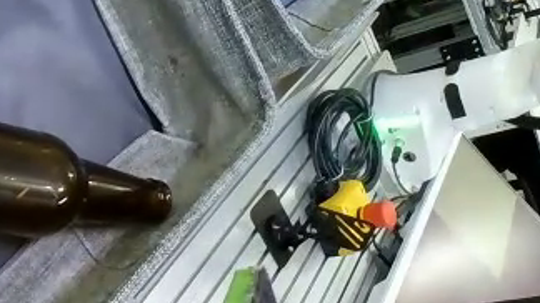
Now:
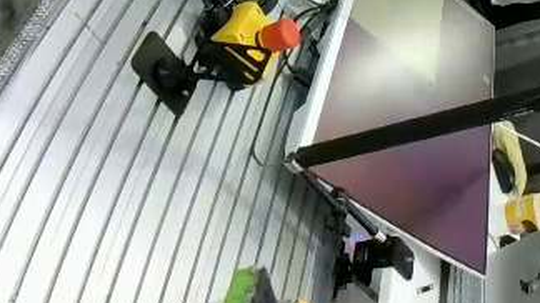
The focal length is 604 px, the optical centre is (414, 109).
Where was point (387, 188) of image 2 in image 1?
out of view
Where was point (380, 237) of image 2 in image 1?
out of view
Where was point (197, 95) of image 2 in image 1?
[298, 253]
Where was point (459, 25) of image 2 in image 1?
[525, 229]
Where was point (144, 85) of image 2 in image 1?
[257, 234]
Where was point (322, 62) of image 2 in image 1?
[406, 244]
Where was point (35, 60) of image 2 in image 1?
hidden
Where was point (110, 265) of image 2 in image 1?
out of view
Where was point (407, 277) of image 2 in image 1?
out of view
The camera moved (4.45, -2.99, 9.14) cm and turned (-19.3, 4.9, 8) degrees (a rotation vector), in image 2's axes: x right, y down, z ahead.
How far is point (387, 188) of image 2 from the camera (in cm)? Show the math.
Same point in image 1: out of view, so can't triangulate
Depth ≈ 82.4 cm
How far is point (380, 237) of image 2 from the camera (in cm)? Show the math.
Same point in image 1: out of view, so can't triangulate
Depth ≈ 80.6 cm
